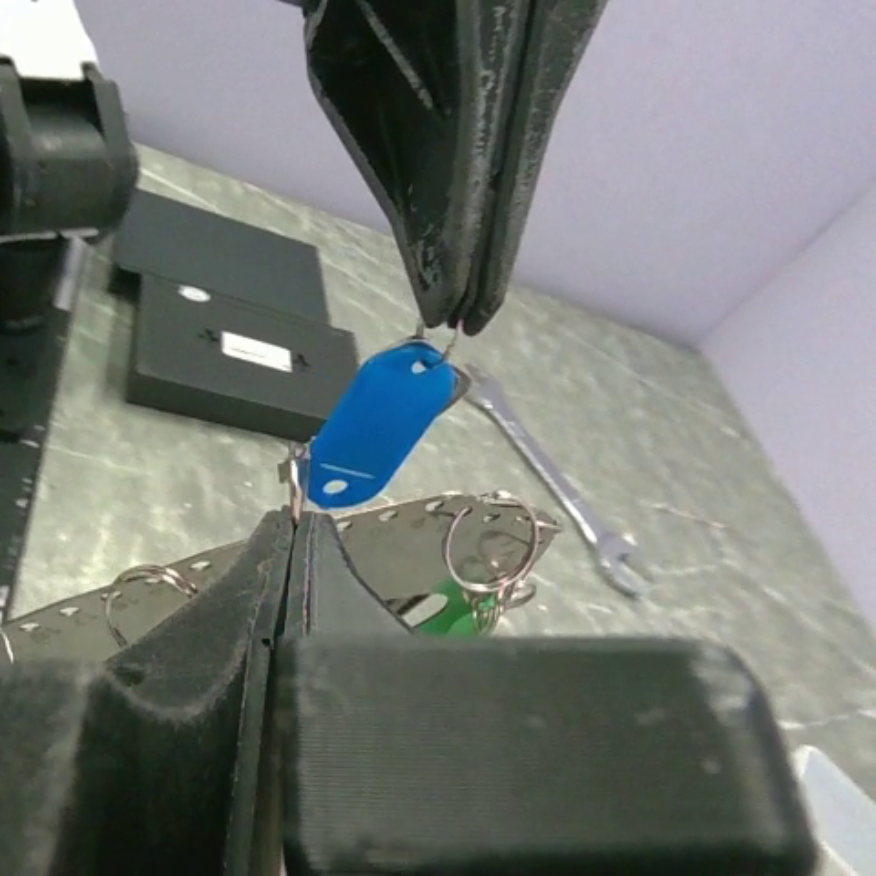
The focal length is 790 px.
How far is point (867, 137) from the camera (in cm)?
77.2
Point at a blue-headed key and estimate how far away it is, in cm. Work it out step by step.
Location: (400, 393)
Edges: (342, 399), (408, 453)
Span in pixels = √((408 − 342)² + (453 − 399)²) = 85 px
Real span ≈ 1.9 cm
Distance = focal length × real span ÷ span in pixels = 790 × 1.9 ÷ 85 = 17.7 cm
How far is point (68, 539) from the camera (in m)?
0.40
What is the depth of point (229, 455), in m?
0.48
